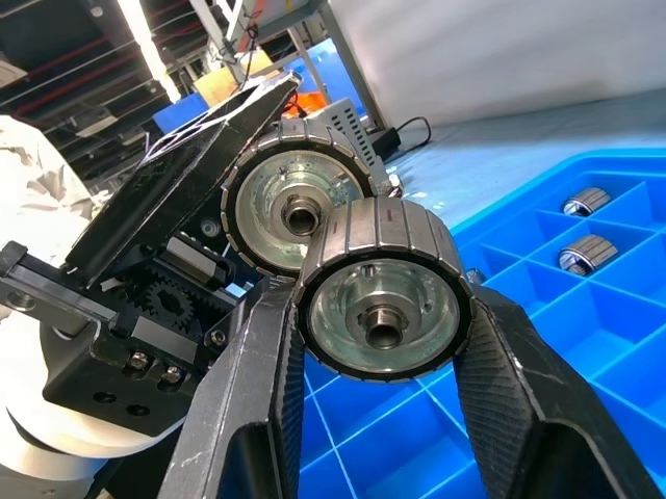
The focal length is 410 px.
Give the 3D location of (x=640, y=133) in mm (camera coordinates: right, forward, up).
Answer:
(350, 456, 132)

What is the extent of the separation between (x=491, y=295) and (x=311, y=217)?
1.87 inches

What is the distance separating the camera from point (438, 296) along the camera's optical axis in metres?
0.079

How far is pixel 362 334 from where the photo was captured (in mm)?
83

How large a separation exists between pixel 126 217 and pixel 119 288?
2.6 centimetres

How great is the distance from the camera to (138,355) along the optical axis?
0.351 feet

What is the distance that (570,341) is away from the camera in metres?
0.232

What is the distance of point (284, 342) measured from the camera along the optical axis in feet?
0.233

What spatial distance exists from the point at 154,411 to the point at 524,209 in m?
0.311

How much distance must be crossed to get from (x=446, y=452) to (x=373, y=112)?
1.138 metres

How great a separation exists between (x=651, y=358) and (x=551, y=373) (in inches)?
6.36

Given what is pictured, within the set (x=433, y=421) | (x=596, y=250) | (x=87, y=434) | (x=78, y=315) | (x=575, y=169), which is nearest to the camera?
(x=78, y=315)

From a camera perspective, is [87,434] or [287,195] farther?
[87,434]

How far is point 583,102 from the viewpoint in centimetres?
64.4

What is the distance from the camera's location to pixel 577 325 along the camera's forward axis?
0.231 meters

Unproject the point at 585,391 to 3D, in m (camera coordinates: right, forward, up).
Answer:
(0.038, 0.061, -0.021)

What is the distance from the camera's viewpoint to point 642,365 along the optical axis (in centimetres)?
17.8

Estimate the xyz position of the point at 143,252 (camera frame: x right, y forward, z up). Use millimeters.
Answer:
(-46, 102, 0)

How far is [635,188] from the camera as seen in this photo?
0.293 meters

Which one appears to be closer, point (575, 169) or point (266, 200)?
point (266, 200)

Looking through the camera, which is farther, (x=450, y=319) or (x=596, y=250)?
(x=596, y=250)

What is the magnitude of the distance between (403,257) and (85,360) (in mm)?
83

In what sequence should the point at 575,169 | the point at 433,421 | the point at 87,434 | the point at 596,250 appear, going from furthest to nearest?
the point at 575,169
the point at 596,250
the point at 433,421
the point at 87,434
